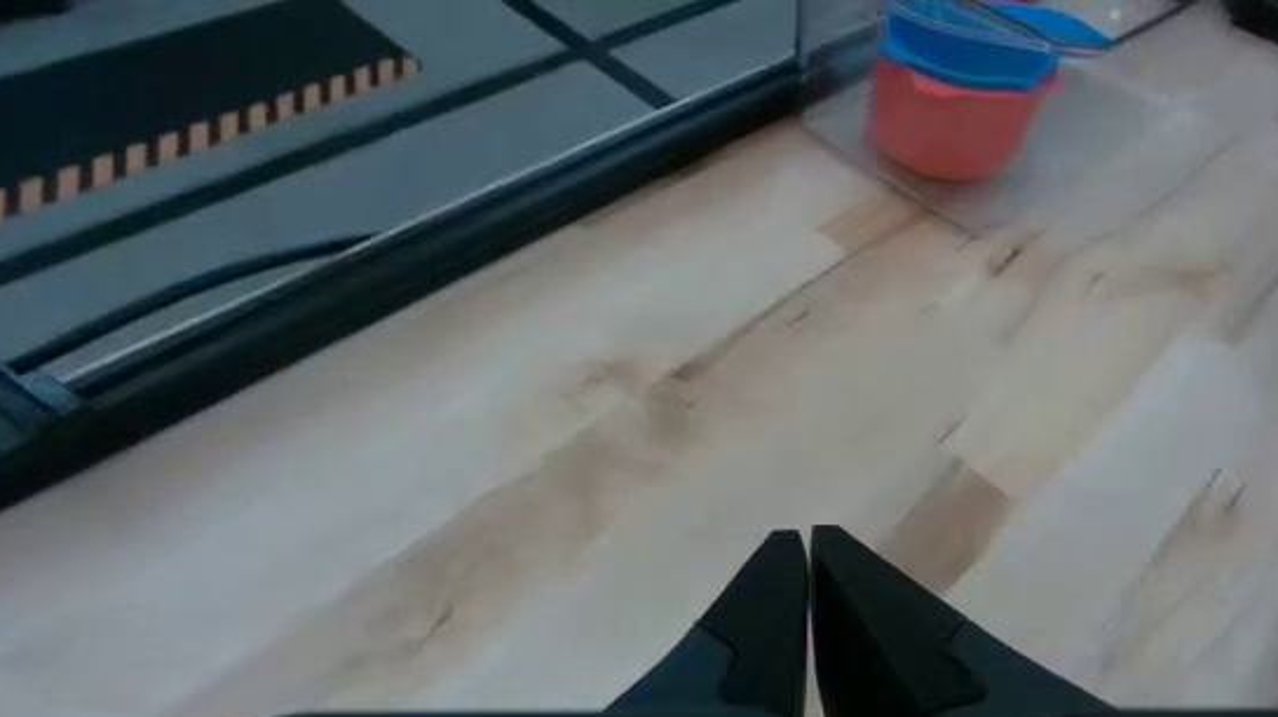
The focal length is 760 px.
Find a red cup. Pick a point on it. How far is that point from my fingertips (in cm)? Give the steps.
Where the fingertips would meet: pixel (804, 562), depth ≈ 11.0 cm
Red cup: pixel (948, 130), depth ≈ 35.2 cm
Forward = object depth - fingertip depth = 35.2 - 11.0 = 24.2 cm
Right of the fingertips ≈ 9.0 cm
Down from the fingertips ≈ -15.9 cm
Distance = √(forward² + right² + down²) = √(24.2² + 9.0² + (-15.9)²) = 30.3 cm
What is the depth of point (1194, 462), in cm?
29.6
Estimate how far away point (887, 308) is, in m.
0.332
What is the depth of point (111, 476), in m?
0.252
